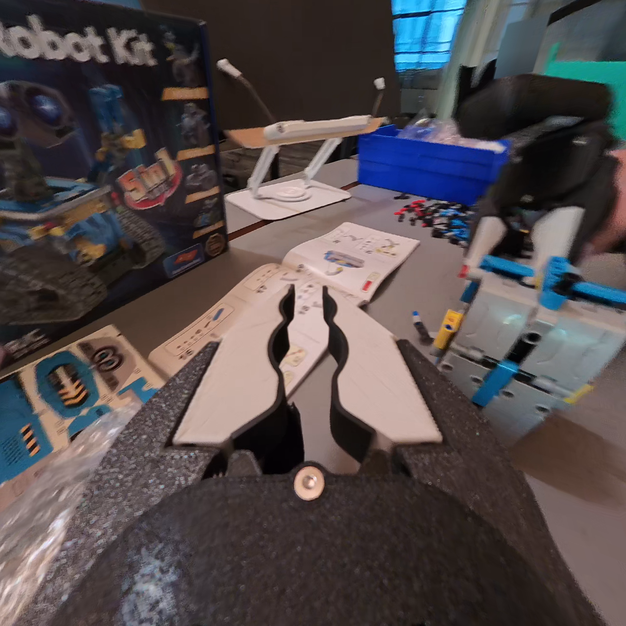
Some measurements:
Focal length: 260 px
In this picture, how far from the camera is point (100, 351)? Answer in centimetres. Answer: ~23.5 cm
how far away is point (512, 161) from point (305, 373)
Answer in centimetres. Answer: ~26.0 cm
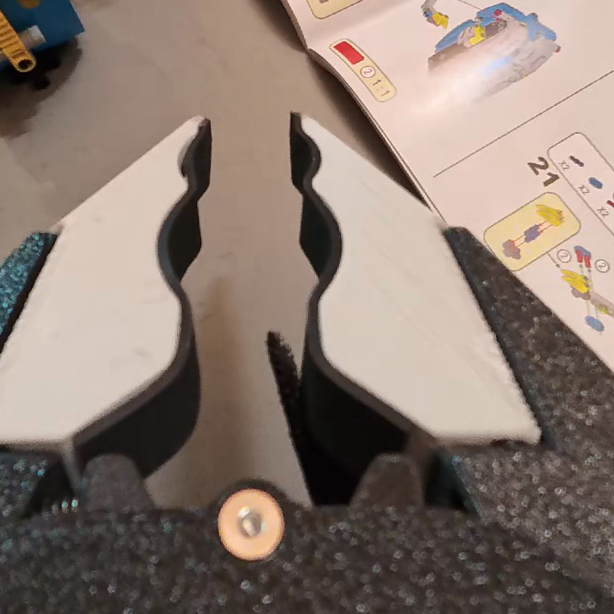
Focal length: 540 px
In this picture, how far from the camera is point (516, 84)? Answer in centimetres. Answer: ~21.6 cm
how far away is point (63, 250) from point (433, 40)
Answer in centimetres. Answer: ~19.1 cm
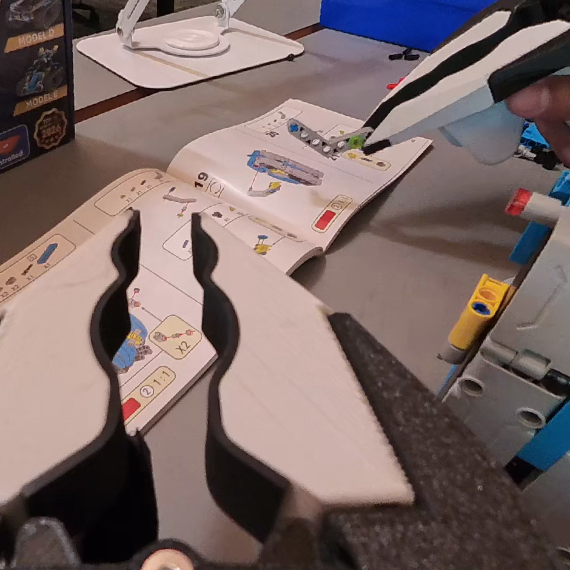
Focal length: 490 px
In this picture, how far from the camera is point (67, 105)? Answer in centimetres. Answer: ~33.0 cm
how far away is point (554, 432) from point (411, 273)
Answer in centimetres. Answer: ~14.9 cm
